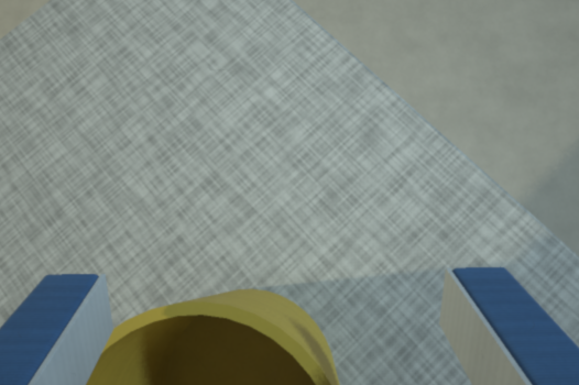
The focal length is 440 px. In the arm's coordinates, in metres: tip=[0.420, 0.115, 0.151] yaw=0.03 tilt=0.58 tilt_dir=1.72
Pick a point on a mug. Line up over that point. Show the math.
Mug: pixel (214, 381)
Where the gripper would land: (294, 285)
Error right in the image ≈ -0.035 m
Error up in the image ≈ -0.038 m
Image right, in the arm's axes = (cos(yaw), sin(yaw)) = (cos(0.03), sin(0.03)) = (1.000, 0.030)
Image up, in the arm's axes = (-sin(yaw), cos(yaw)) = (-0.030, 1.000)
Move = error right × image right + error up × image up = -0.035 × (1.000, 0.030) + (-0.038) × (-0.030, 1.000) = (-0.034, -0.039) m
New position = tip + move = (0.420, 0.115) + (-0.034, -0.039) = (0.386, 0.076) m
Length of the move = √((-0.034)² + (-0.039)²) = 0.052 m
Already lined up (within 0.02 m)? 0.052 ≥ 0.02, so no
